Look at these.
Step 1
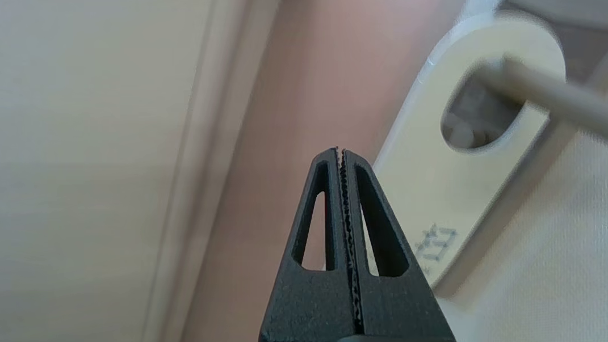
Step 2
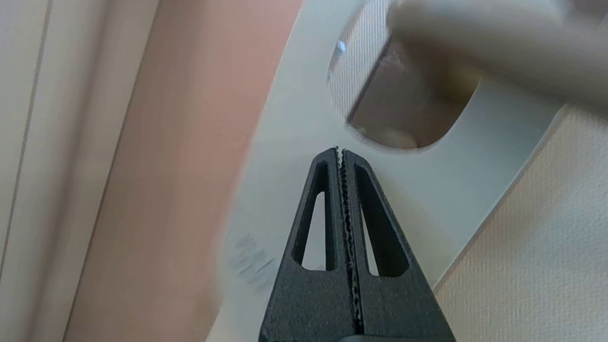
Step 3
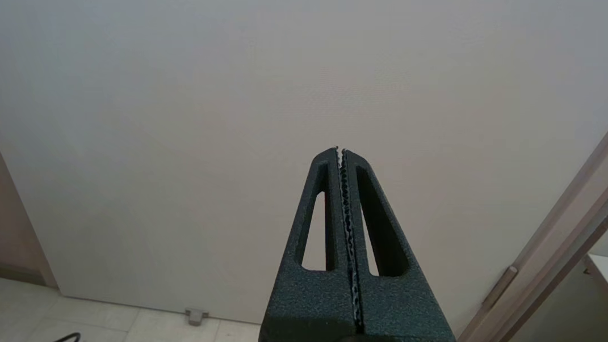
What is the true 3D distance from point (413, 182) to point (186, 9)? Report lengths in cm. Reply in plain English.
39.9cm
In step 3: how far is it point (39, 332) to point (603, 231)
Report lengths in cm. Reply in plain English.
Close to 111.1cm.
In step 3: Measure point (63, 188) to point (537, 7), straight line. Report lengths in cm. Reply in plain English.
roughly 77.9cm
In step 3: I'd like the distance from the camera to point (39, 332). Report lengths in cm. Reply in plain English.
It's roughly 78.8cm from the lens.
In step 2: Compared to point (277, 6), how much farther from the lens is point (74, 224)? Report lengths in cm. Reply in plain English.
22.9cm farther.
